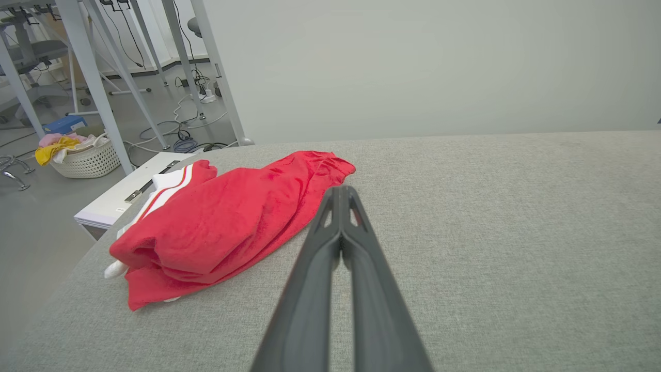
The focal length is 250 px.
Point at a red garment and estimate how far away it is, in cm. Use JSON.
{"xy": [225, 220], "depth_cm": 22.8}
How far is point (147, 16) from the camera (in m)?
2.368
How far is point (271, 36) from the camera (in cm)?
57.2
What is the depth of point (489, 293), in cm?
21.5
